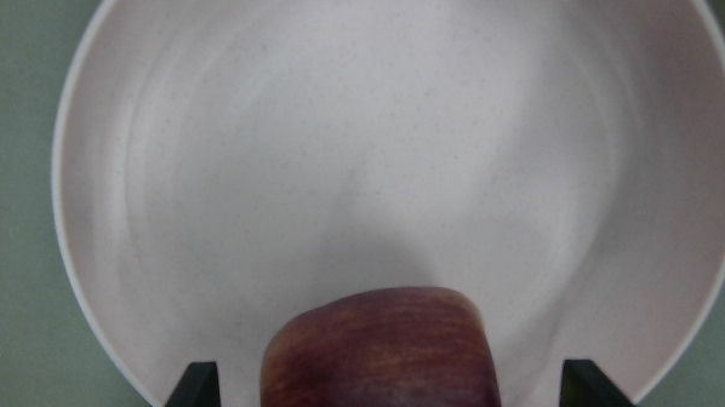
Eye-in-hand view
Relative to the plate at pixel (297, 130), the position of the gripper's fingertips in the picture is lower.
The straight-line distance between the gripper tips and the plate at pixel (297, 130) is 8.0 centimeters.
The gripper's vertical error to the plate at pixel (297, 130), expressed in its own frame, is 6.8 centimeters up.
